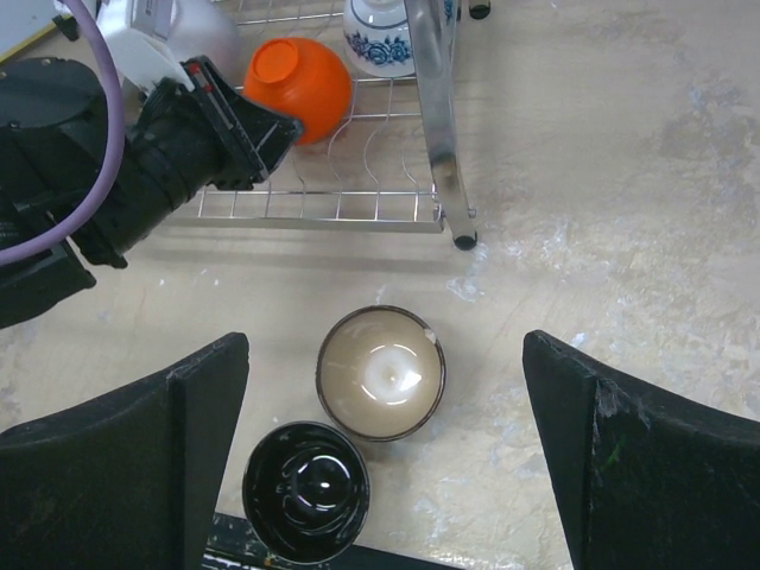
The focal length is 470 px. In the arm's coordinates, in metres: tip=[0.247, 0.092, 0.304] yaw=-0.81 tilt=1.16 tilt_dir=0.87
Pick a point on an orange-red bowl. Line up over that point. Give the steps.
Orange-red bowl: pixel (297, 77)
Going straight down, the gripper lands at: (466, 386)
Error right in the picture ≈ -0.130 m
Error up in the picture ≈ 0.270 m
Picture right, in the arm's axes = (cos(yaw), sin(yaw)) = (cos(-0.81), sin(-0.81)) = (0.689, -0.724)
Picture up, in the arm's axes = (-sin(yaw), cos(yaw)) = (0.724, 0.689)
Move = error right × picture right + error up × picture up = -0.130 × (0.689, -0.724) + 0.270 × (0.724, 0.689) = (0.106, 0.280) m
New position = tip + move = (0.247, 0.092) + (0.106, 0.280) = (0.353, 0.372) m
Length of the move = √(0.106² + 0.280²) = 0.299 m
Already lined up (within 0.02 m)? 0.299 ≥ 0.02, so no
